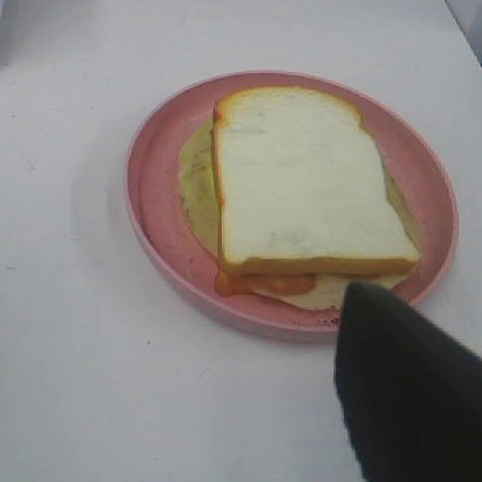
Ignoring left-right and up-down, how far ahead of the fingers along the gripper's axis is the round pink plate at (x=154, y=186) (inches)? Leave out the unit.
12.2
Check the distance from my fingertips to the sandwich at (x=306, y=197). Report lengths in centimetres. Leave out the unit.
28.3
